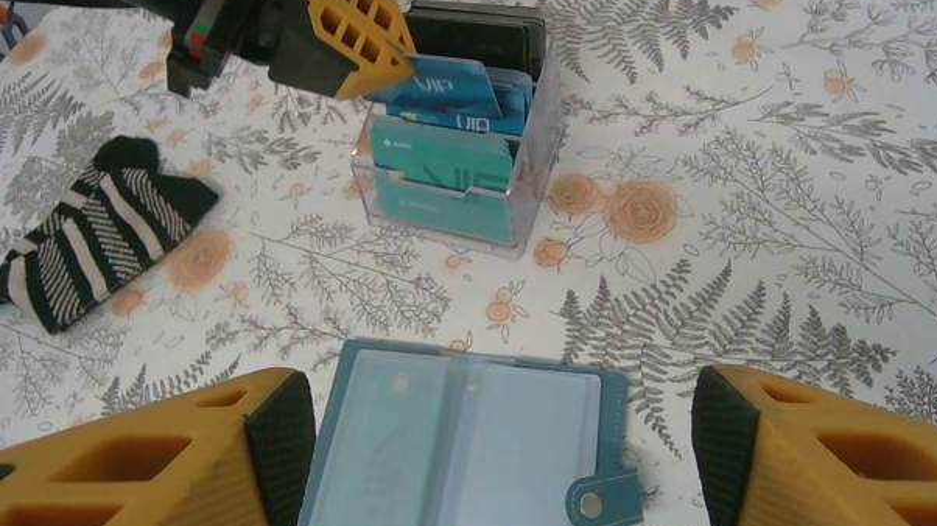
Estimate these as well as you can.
The lateral correction needed for the steel-blue bifold card holder located at <447, 448> is to the left.
The gap between the jaw tips and the blue credit card located at <455, 86> is about 10 inches.
Looking through the wrist camera, the vertical separation between the gripper's forward line and the steel-blue bifold card holder located at <447, 448> is 7 inches down.
The forward offset of the steel-blue bifold card holder located at <447, 448> from the gripper's fingertips along the gripper's axis is 6 inches.
